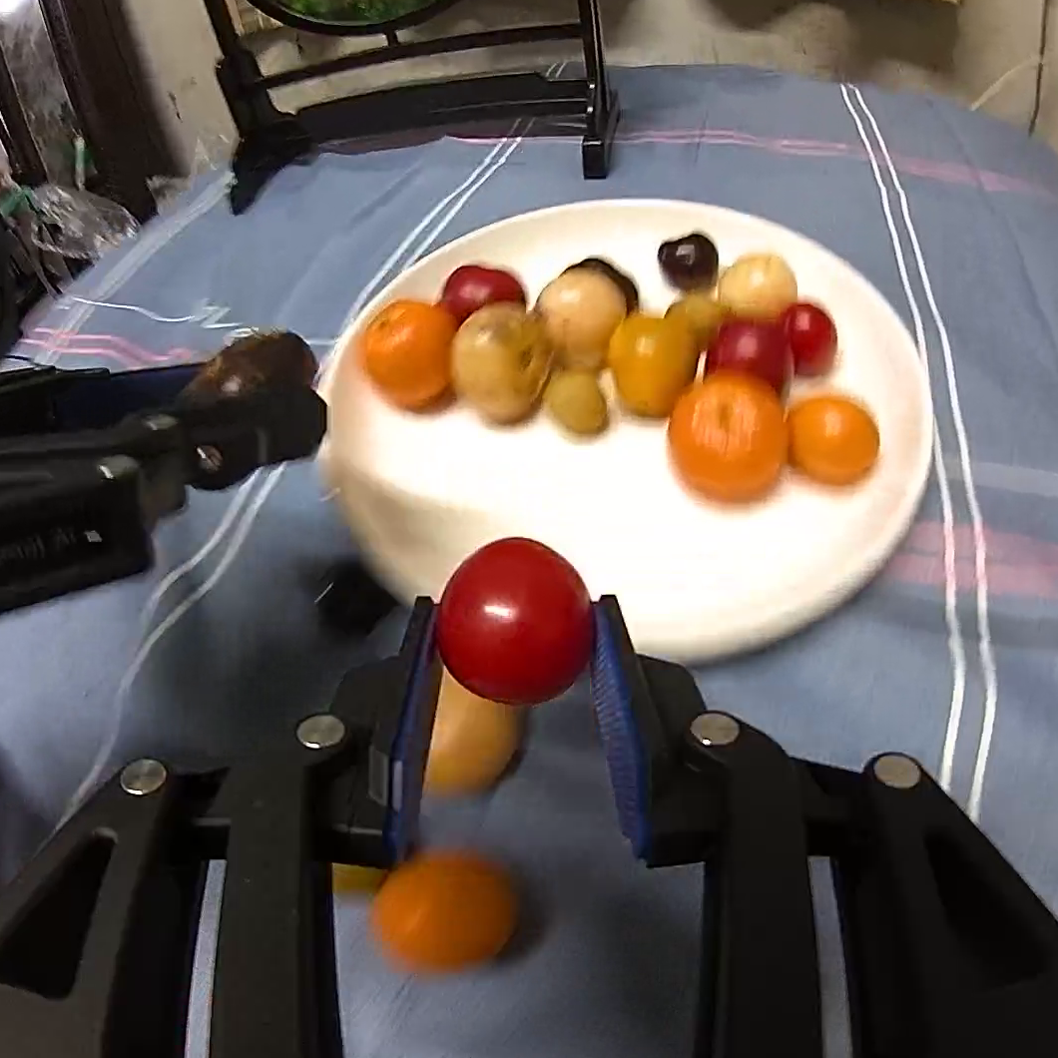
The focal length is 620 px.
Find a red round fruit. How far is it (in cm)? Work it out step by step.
Location: (512, 611)
Edges: (466, 688), (565, 560)
Apparent size = √((565 − 466)² + (688 − 560)²) = 162 px
Physical size ≈ 3.0 cm
Distance = focal length × physical size / apparent size = 620 × 3.0 / 162 = 11.5 cm
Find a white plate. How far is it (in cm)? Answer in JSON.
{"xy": [706, 580], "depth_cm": 20.5}
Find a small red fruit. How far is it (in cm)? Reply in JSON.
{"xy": [745, 345], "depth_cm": 22.9}
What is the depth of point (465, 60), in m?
1.034
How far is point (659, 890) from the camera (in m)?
0.145
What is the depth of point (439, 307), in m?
0.258
